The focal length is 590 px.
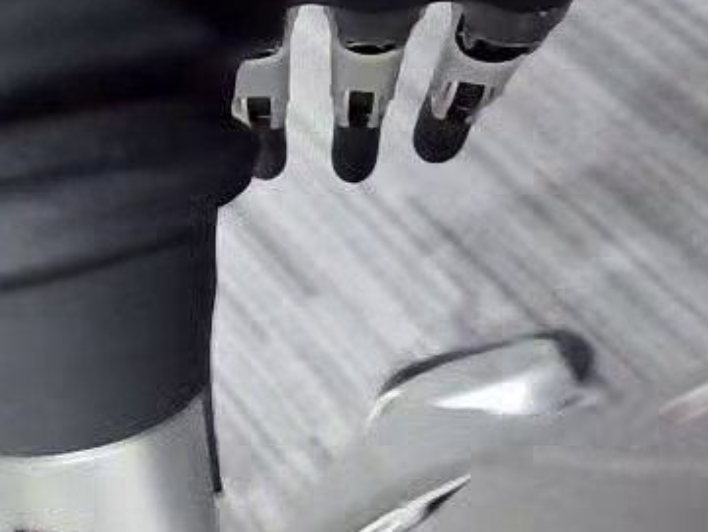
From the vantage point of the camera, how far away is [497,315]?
57.9 centimetres

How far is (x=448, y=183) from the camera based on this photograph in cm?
61.7

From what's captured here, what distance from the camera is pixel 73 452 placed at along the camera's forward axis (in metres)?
0.06

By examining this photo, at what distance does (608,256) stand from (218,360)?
39.0 centimetres

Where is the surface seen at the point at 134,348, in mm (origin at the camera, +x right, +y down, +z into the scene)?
(-23, 8, 59)

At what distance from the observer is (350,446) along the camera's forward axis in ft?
1.90

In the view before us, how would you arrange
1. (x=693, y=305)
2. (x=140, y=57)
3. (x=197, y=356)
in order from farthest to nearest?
1. (x=693, y=305)
2. (x=197, y=356)
3. (x=140, y=57)

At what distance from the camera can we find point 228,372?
62.1cm

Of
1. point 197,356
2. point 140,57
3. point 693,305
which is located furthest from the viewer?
point 693,305

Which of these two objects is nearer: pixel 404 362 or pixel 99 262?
pixel 99 262

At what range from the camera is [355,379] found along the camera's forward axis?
592mm

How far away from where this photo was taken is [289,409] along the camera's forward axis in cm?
60.0

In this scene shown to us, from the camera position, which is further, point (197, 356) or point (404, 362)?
point (404, 362)

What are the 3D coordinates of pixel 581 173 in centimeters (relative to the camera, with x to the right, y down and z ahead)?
(20.6, -8.3, 59.5)

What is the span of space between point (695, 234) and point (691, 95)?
12.8cm

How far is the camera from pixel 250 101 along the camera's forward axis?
0.16 m

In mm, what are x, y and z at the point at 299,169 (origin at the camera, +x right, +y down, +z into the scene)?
(-61, -104, 655)

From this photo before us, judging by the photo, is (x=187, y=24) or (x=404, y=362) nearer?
(x=187, y=24)

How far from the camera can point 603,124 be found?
60.1 centimetres

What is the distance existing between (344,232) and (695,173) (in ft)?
1.02

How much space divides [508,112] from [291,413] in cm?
36.6

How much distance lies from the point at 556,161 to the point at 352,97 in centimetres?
46.4
